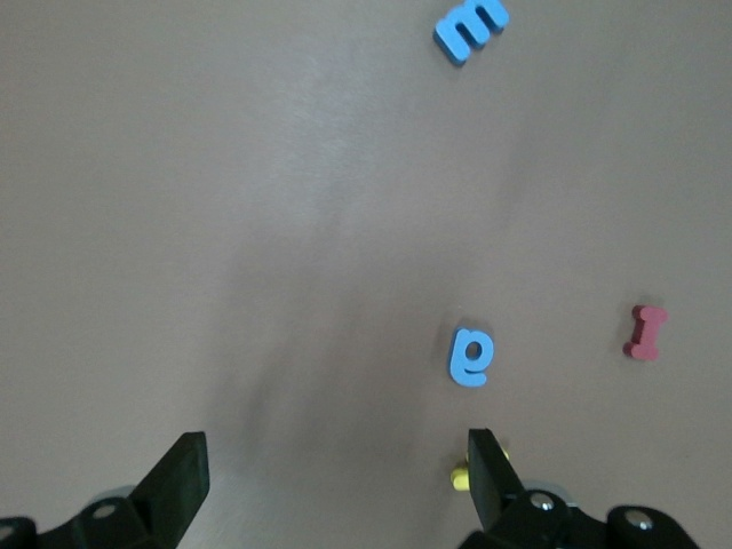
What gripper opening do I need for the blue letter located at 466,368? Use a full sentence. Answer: To grasp the blue letter located at 466,368, the gripper must open about 0.9 in.
